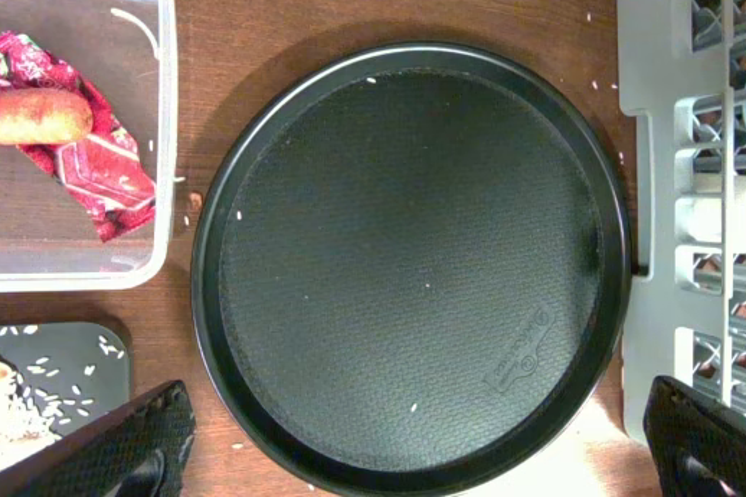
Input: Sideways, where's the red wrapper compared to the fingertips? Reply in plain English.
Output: Something like 207 millimetres left.
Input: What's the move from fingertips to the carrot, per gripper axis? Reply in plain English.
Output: 220 millimetres left, 19 millimetres up and 197 millimetres forward to get there.
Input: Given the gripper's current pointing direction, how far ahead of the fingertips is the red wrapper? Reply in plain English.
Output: Around 212 millimetres forward.
